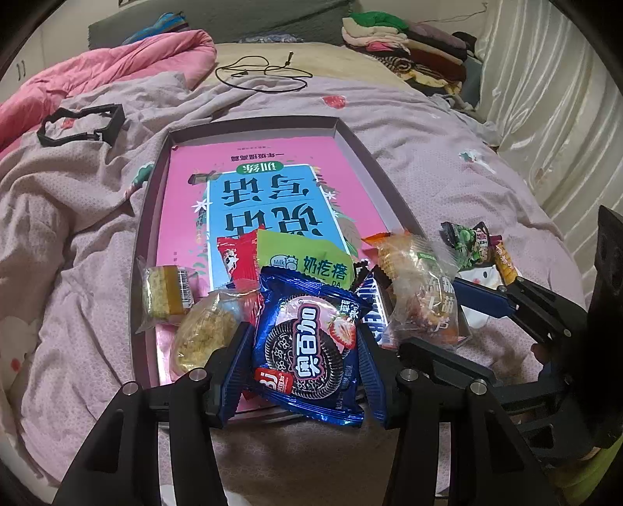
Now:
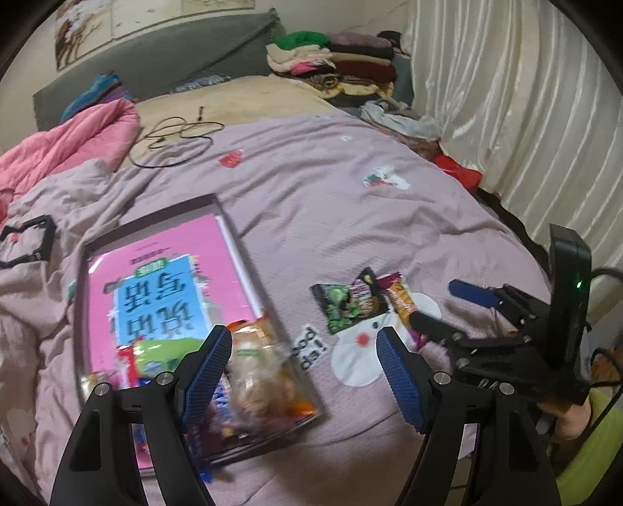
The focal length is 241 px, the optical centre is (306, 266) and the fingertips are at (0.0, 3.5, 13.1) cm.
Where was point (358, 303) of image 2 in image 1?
[479, 249]
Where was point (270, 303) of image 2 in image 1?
[416, 223]
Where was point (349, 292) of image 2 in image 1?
[475, 236]
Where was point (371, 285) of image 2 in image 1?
[487, 237]
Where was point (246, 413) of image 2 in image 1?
[426, 324]
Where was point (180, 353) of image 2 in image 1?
[321, 253]
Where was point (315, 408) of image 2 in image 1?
[468, 333]
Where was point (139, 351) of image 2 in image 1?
[257, 243]
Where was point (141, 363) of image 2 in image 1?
[261, 257]
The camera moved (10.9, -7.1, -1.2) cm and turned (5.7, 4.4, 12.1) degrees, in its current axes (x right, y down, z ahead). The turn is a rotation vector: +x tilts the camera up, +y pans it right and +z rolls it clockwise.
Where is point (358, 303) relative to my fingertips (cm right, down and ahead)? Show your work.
Match in image 1: (479, 249)
Lens distortion: too large to triangulate
Depth by eye ≈ 23.6 cm
Right of the camera = (x − centre x) × depth ÷ focal length = (358 − 306) × 23.6 ÷ 241 = 5.1 cm
Down from the camera = (y − centre y) × depth ÷ focal length = (303 − 266) × 23.6 ÷ 241 = 3.6 cm
From the fingertips = (right, down, depth) − fingertips = (5.1, 3.6, 23.6) − (0.0, 3.5, 13.1) = (5.1, 0.1, 10.5) cm
Would closing now pinch that exact spot? no
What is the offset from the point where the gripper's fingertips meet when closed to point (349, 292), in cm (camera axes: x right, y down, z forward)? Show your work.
Match in image 1: (475, 236)
Lens distortion: too large to triangulate
Depth by eye ≈ 23.4 cm
Right of the camera = (x − centre x) × depth ÷ focal length = (349 − 306) × 23.4 ÷ 241 = 4.2 cm
Down from the camera = (y − centre y) × depth ÷ focal length = (292 − 266) × 23.4 ÷ 241 = 2.5 cm
From the fingertips = (right, down, depth) − fingertips = (4.2, 2.5, 23.4) − (0.0, 3.5, 13.1) = (4.2, -1.0, 10.3) cm
Would closing now pinch that exact spot? no
